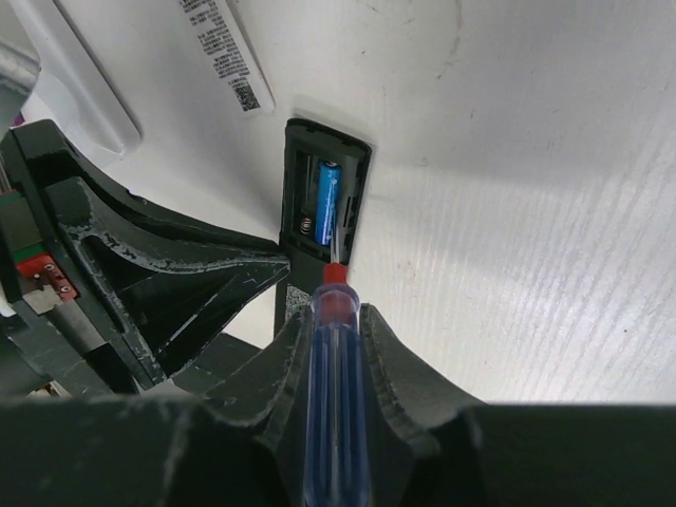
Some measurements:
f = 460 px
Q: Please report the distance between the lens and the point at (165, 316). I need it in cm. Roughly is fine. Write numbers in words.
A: Nineteen centimetres
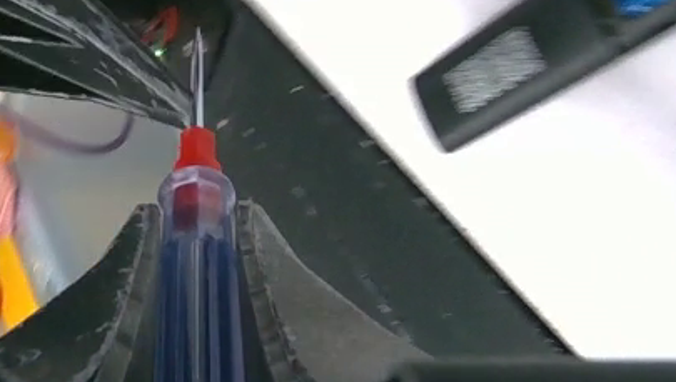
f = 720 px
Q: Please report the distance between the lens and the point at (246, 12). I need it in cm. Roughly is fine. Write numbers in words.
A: Forty-five centimetres
